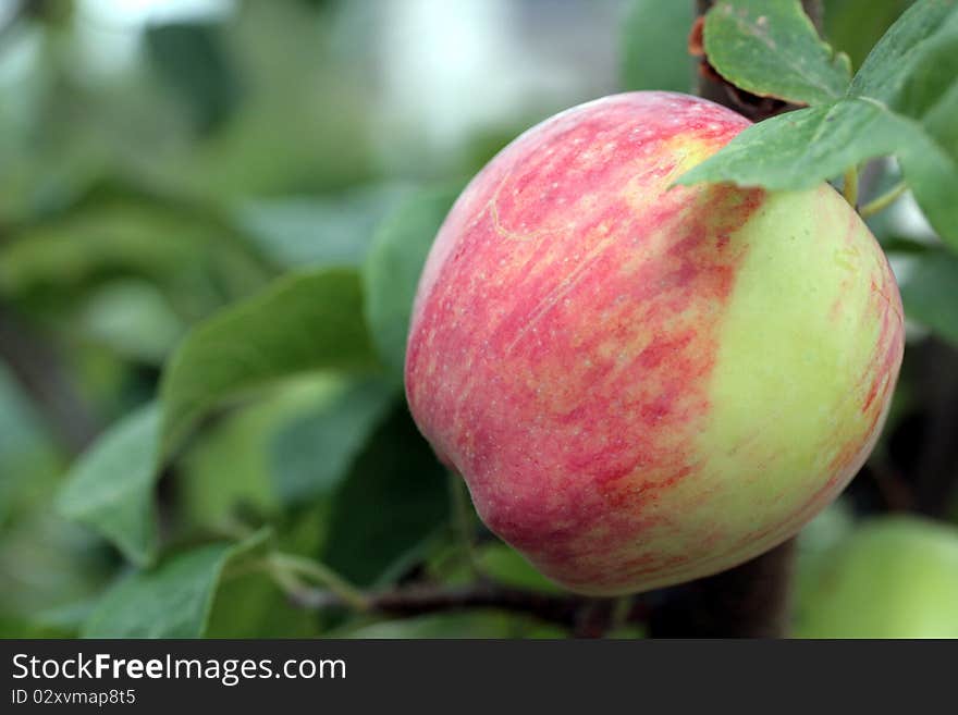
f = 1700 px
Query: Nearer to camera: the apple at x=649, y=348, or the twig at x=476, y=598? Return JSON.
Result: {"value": "apple"}
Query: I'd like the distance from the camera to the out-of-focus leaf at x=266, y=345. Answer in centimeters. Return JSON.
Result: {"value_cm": 35.5}
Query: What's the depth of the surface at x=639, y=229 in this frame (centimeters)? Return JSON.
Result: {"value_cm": 24.9}
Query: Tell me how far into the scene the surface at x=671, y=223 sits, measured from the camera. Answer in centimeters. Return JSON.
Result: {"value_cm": 24.8}
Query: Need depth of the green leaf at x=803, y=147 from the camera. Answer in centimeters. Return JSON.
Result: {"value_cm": 23.7}
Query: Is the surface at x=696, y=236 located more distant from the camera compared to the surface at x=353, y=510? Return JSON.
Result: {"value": false}
